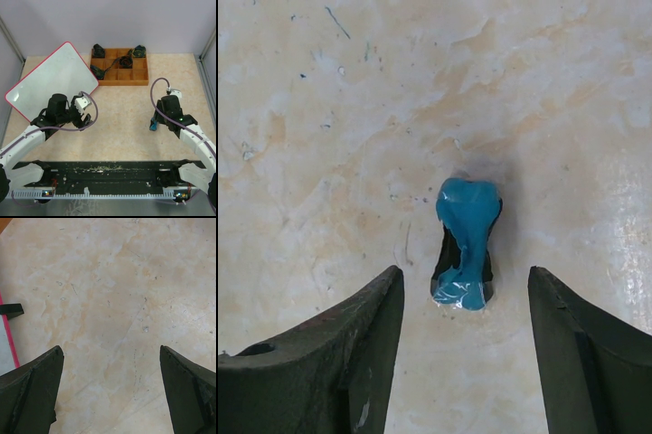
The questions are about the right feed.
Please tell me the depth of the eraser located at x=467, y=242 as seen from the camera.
21.5 centimeters.

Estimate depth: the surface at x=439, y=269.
22.7 centimeters.

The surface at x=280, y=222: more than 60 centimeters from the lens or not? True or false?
False.

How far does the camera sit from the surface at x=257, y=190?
27.1 centimeters.

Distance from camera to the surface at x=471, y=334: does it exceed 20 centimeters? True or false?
True.

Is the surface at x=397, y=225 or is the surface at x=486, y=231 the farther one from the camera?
The surface at x=397, y=225.

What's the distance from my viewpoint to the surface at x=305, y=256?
26.8 centimeters.

